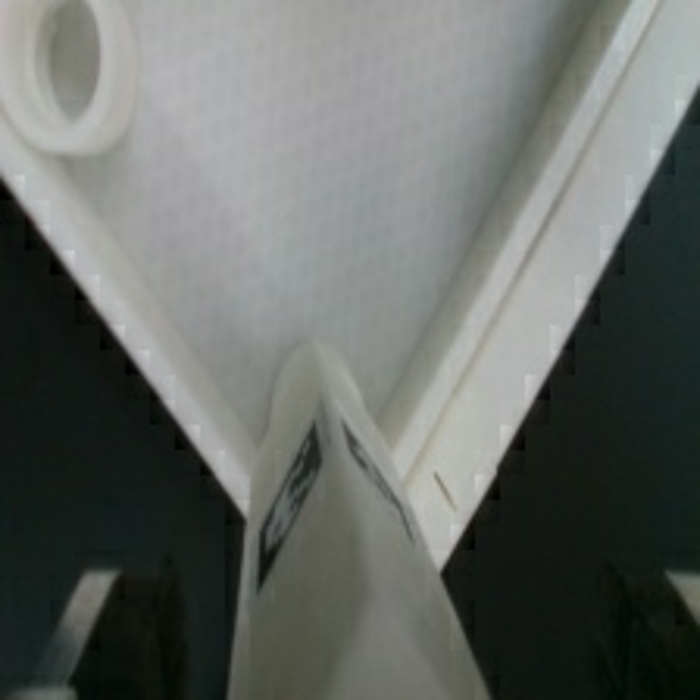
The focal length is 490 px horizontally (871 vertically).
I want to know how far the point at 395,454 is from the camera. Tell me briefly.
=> 16.4cm or so.
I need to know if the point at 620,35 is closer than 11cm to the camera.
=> no
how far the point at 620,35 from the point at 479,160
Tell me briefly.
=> Straight line: 5.0cm.
